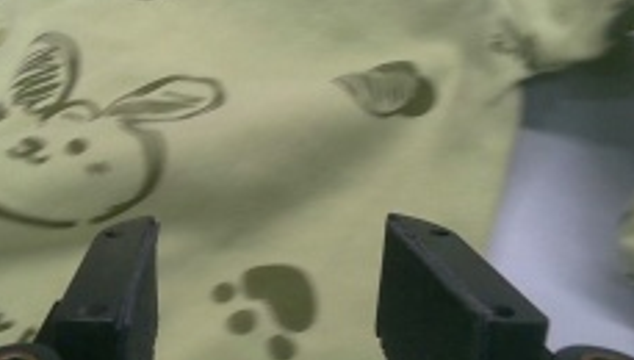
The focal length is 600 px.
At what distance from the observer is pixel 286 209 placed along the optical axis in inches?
7.20

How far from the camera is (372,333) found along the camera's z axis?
16.1 cm

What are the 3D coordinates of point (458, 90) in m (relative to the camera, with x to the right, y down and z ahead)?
(0.043, -0.028, 0.201)

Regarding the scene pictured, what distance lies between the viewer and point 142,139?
0.169 meters

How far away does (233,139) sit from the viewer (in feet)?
0.585

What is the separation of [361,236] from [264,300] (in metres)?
0.035

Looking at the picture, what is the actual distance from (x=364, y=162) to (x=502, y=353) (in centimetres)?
11.9

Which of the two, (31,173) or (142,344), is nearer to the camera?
(142,344)

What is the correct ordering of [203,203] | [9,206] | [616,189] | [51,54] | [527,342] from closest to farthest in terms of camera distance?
[527,342], [9,206], [203,203], [616,189], [51,54]

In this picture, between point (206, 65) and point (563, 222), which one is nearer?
point (563, 222)

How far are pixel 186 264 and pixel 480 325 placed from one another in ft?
0.366

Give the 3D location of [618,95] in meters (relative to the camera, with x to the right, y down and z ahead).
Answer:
(0.096, -0.027, 0.216)

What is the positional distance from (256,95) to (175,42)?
5.0 cm

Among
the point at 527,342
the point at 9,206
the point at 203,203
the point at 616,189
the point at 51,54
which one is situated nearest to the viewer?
the point at 527,342

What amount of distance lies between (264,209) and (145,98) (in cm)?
5.5

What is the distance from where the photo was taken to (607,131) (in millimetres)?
207

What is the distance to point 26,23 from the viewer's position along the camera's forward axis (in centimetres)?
22.3

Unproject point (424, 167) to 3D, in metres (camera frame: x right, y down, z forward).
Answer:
(0.032, -0.003, 0.194)

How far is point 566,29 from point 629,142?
41 mm

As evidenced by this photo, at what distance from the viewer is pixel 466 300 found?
0.079 meters

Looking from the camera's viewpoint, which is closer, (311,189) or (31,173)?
(31,173)

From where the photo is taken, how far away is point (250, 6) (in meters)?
0.231

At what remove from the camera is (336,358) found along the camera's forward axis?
6.17 inches
